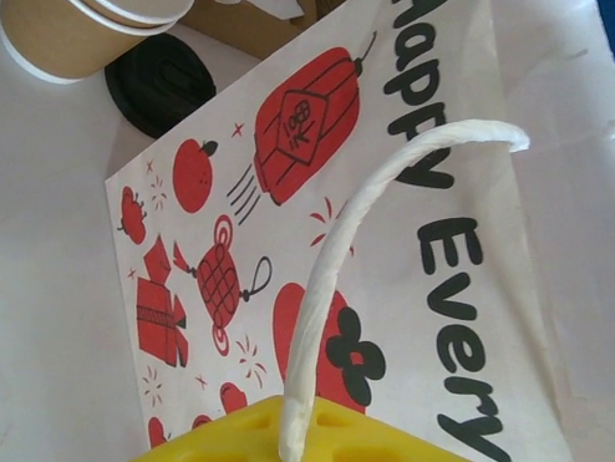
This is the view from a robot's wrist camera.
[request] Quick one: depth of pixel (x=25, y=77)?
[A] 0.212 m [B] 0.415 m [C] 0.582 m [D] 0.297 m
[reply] D
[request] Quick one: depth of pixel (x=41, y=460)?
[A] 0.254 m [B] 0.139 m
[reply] A
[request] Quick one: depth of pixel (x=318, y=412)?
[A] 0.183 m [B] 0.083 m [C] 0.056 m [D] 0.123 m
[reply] B
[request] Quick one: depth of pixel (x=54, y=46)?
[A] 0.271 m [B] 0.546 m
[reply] A
